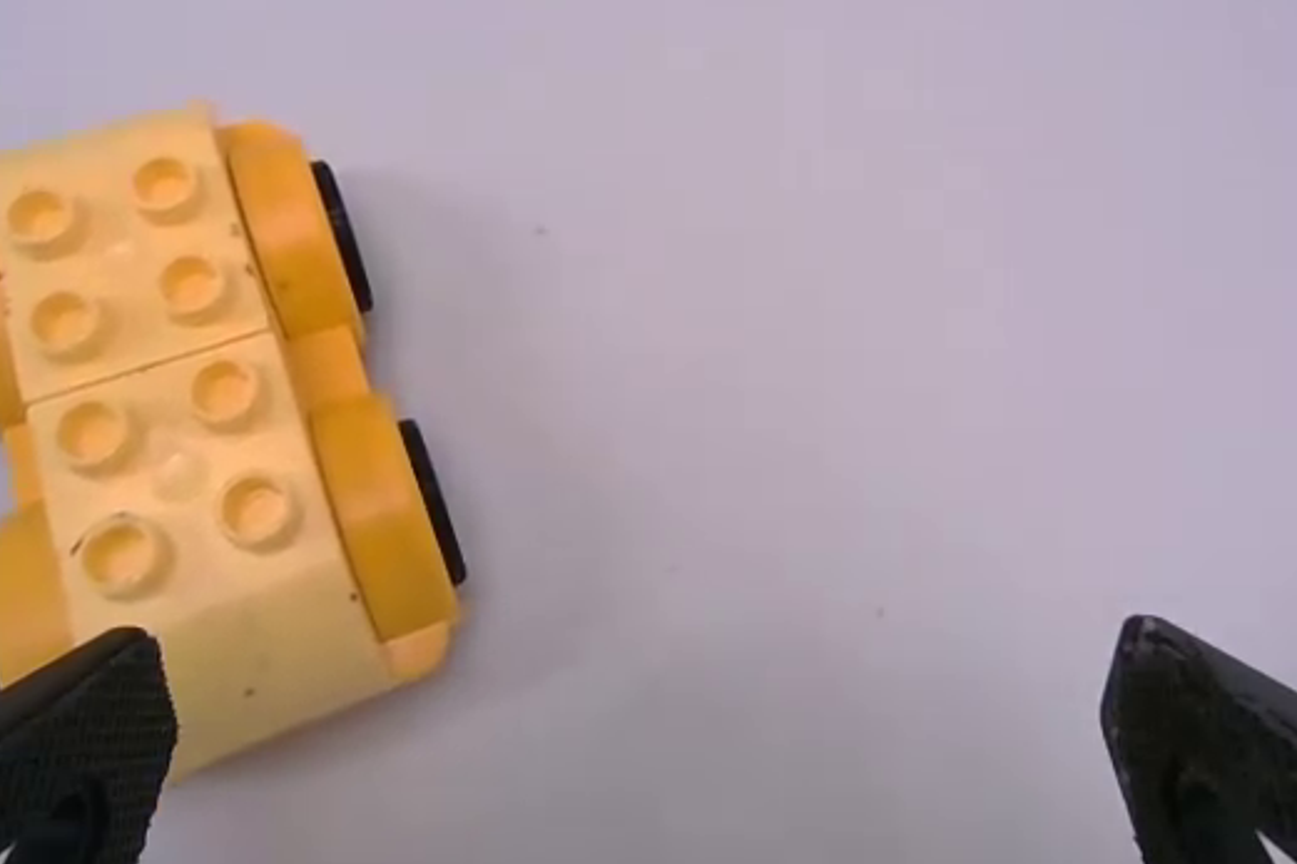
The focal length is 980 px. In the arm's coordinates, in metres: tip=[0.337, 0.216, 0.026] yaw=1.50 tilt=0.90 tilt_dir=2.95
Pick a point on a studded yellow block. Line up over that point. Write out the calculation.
Studded yellow block: pixel (217, 496)
Where the gripper would land: (576, 716)
Offset right in the picture: about -0.048 m
Offset up in the picture: about 0.023 m
Picture right, in the arm's axes = (cos(yaw), sin(yaw)) = (cos(1.50), sin(1.50)) = (0.071, 0.997)
Picture up, in the arm's axes = (-sin(yaw), cos(yaw)) = (-0.997, 0.071)
Move = offset right * picture right + offset up * picture up = -0.048 * (0.071, 0.997) + 0.023 * (-0.997, 0.071) = (-0.026, -0.046) m
Goal = tip + move = (0.337, 0.216) + (-0.026, -0.046) = (0.311, 0.170) m
Length of the move = sqrt((-0.026)^2 + (-0.046)^2) = 0.053 m
Lined up to begin with (within 0.02 m)? 0.053 >= 0.02, so no
